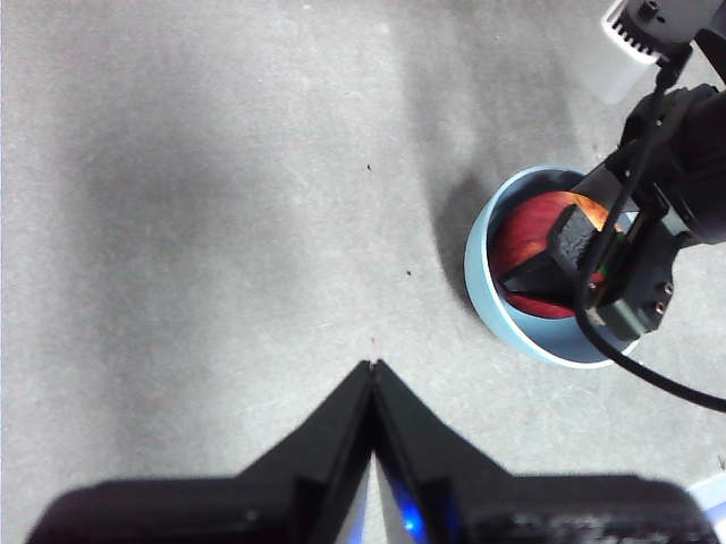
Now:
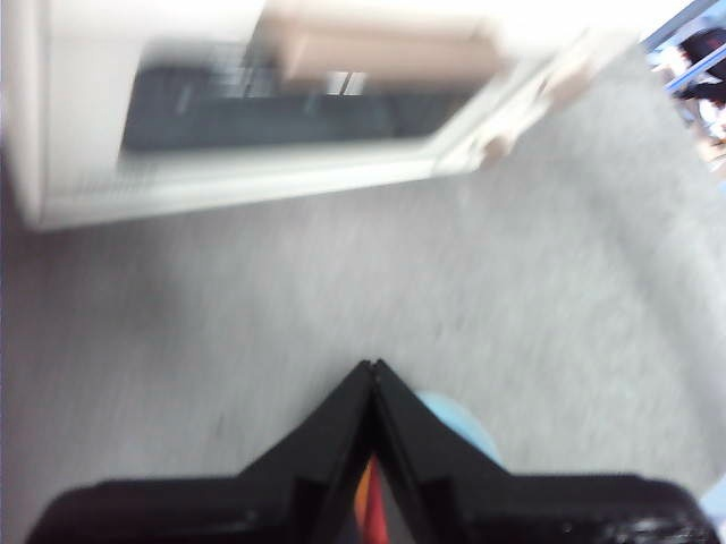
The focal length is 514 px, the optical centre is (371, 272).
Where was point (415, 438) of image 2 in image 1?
on the gripper
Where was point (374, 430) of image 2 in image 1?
on the gripper
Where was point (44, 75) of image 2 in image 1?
out of view
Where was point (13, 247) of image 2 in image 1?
out of view
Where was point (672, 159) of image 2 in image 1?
out of view
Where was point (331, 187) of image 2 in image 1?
out of view
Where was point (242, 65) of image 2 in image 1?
out of view
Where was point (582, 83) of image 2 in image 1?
out of view
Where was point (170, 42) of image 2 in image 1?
out of view
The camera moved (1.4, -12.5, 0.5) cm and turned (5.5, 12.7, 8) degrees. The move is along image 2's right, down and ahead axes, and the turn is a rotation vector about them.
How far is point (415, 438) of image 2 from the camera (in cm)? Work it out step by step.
Match in image 1: it moves with the camera, so can't triangulate
Depth ≈ 9.0 cm
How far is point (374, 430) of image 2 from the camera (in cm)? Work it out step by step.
Match in image 1: it moves with the camera, so can't triangulate
Depth ≈ 11.4 cm
